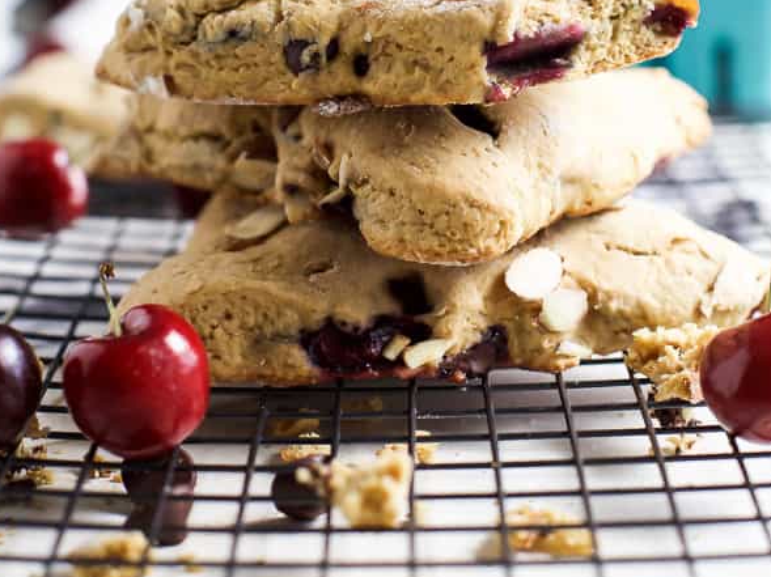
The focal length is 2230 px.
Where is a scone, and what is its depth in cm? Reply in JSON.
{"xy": [441, 308], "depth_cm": 39.8}
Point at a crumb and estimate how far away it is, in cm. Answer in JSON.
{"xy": [541, 535], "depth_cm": 35.3}
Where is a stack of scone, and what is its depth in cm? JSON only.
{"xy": [416, 147], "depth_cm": 39.7}
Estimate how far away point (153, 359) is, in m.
0.372
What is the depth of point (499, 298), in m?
0.402
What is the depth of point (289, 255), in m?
0.407
